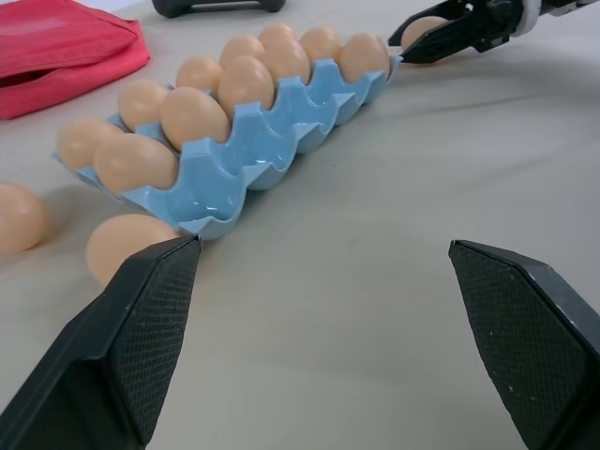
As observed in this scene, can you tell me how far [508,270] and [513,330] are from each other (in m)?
0.012

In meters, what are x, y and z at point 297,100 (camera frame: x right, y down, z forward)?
(-0.002, -0.085, 0.250)

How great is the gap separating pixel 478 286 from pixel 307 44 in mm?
282

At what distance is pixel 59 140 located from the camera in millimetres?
219

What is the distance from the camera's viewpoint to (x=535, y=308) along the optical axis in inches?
2.64

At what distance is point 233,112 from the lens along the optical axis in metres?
0.232

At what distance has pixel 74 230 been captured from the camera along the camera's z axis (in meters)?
0.230

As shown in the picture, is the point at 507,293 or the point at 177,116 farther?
the point at 177,116

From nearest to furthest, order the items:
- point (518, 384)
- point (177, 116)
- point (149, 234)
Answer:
1. point (518, 384)
2. point (149, 234)
3. point (177, 116)

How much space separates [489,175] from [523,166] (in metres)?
0.023

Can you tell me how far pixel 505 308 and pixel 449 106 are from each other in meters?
0.249

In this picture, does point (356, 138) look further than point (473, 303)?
Yes

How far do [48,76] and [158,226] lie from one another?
0.305 meters

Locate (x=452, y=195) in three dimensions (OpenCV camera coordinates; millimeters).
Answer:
(87, -18, 210)

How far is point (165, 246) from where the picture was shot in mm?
88

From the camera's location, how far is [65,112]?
375mm

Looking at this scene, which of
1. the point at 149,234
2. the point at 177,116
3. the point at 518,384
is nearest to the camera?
the point at 518,384

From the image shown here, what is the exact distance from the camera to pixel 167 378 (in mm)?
77

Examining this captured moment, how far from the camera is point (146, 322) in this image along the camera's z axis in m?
0.067

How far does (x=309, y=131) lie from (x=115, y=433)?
197 mm

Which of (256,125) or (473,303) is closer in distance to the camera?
(473,303)

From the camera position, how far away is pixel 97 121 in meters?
0.225

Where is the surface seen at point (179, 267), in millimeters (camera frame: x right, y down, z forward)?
(-28, 10, 85)
